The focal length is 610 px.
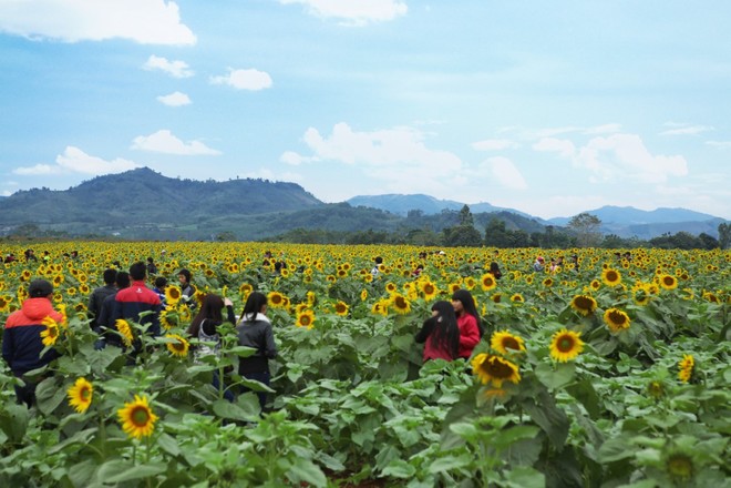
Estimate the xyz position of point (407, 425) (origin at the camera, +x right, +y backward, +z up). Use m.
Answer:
(0.30, -4.41, -1.30)

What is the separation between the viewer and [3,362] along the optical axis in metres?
7.43

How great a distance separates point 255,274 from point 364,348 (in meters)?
12.1

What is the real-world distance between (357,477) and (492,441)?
206cm

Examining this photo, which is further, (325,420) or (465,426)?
(325,420)

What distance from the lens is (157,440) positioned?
3.25 m

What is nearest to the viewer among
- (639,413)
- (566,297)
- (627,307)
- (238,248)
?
(639,413)

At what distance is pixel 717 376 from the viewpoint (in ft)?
14.2

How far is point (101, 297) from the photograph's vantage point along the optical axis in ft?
27.8

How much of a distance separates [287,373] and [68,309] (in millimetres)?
2819

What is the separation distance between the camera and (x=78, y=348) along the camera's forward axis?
16.6ft

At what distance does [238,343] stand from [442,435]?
3483mm

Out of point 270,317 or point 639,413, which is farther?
point 270,317

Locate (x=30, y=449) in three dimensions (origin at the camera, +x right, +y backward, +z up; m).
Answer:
(-2.45, -4.48, -1.50)

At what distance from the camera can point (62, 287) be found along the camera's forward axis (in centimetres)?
1345

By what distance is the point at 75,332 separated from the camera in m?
5.29

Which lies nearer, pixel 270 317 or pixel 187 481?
pixel 187 481

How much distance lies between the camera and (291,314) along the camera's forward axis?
10.1 metres

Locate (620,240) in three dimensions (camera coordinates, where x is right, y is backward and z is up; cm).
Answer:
(2747, -6606, 42)

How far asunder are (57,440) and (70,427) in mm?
311

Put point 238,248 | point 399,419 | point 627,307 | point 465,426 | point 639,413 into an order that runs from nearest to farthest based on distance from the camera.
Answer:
point 465,426 < point 639,413 < point 399,419 < point 627,307 < point 238,248

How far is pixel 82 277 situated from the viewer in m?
14.4

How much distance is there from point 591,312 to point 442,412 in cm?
360
